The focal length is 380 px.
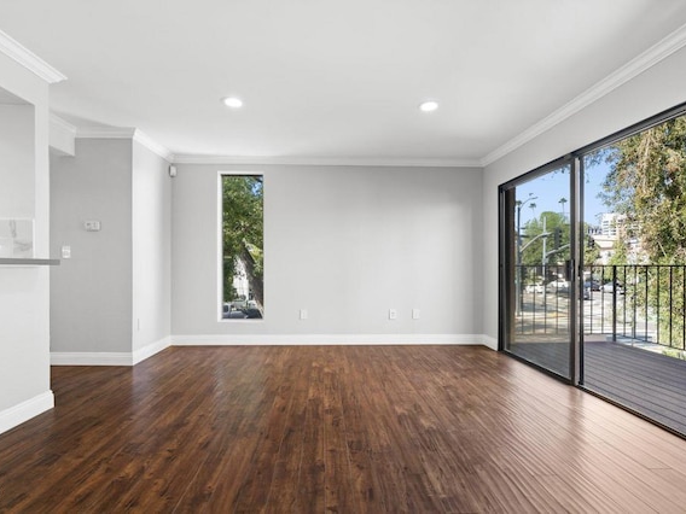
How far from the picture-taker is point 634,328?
4517mm

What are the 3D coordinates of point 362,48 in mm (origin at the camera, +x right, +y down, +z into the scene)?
(130, -1379, 2506)

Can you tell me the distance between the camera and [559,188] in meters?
3.80

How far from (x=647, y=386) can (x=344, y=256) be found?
3.41 metres

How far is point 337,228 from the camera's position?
17.0 feet

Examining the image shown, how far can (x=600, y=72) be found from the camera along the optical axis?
112 inches

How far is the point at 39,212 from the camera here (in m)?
2.69

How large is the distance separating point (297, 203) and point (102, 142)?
2338 mm

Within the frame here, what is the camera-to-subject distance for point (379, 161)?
5.20 m

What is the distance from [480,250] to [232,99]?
3743 mm

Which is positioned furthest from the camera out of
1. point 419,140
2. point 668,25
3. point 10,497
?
point 419,140

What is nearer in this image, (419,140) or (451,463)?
(451,463)

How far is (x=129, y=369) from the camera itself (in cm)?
386

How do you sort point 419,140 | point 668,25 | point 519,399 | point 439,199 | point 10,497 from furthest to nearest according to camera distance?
point 439,199
point 419,140
point 519,399
point 668,25
point 10,497

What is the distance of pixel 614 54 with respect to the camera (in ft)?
8.56

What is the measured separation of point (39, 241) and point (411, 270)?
13.3 feet

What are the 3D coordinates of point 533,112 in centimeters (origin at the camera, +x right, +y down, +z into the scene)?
(180, -137, 363)

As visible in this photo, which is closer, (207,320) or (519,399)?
(519,399)

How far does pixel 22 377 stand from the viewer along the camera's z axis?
2.55 meters

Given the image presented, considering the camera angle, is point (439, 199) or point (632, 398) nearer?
point (632, 398)

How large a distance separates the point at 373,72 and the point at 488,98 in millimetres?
1135

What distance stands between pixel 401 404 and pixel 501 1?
106 inches

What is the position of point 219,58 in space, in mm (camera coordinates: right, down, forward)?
(-865, -1386, 2615)
